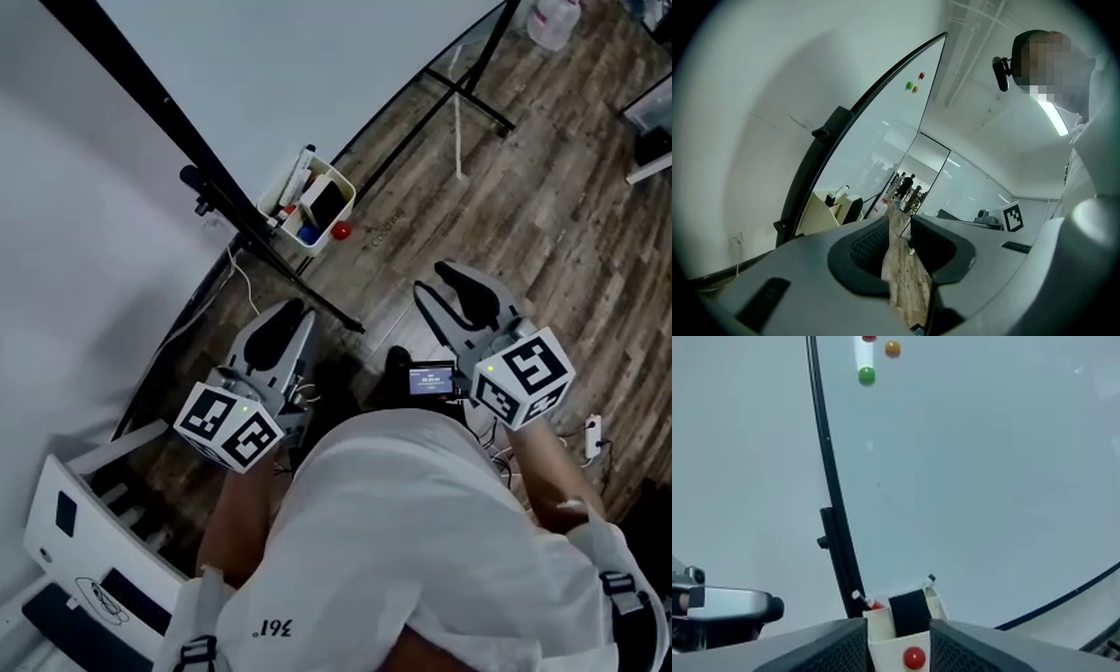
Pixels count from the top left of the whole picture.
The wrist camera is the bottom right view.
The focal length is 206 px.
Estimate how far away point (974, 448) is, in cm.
36.6
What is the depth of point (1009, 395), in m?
0.373
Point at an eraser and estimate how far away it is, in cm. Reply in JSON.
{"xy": [909, 612], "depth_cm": 27.5}
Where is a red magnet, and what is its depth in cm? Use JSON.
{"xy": [914, 658], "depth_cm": 24.1}
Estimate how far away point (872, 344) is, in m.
0.334
